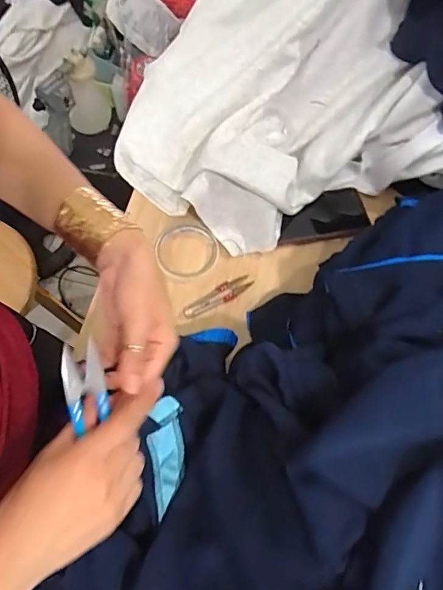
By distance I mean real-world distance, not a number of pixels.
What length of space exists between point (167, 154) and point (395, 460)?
0.508m

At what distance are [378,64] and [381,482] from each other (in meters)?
0.529

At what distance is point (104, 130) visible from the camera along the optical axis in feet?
3.887

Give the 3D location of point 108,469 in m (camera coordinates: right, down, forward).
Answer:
(-0.078, 0.121, 0.323)

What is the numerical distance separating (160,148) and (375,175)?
0.319 meters

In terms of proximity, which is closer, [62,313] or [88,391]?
[88,391]

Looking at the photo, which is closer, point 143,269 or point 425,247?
point 143,269

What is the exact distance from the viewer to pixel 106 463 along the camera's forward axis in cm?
32.3

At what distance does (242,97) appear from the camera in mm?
619

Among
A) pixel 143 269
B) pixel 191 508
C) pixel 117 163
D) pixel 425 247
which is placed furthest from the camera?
pixel 117 163

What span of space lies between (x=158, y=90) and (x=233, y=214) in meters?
0.237

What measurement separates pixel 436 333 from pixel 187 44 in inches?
22.18

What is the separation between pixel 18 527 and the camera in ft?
0.993

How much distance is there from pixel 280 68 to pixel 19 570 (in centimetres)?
59.9

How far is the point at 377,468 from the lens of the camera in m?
0.336

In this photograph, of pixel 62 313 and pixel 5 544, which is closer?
pixel 5 544

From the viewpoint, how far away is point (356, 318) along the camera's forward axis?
0.458m

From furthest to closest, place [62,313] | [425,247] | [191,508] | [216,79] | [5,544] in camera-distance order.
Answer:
[62,313] > [216,79] > [425,247] > [191,508] > [5,544]

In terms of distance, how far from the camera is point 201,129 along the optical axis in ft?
2.120

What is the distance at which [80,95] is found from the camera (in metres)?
1.167

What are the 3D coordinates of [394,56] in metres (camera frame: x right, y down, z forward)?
(0.223, -0.309, 0.604)

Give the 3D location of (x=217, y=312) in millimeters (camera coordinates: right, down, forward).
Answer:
(-5, 24, 617)

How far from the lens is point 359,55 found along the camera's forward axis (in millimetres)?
615
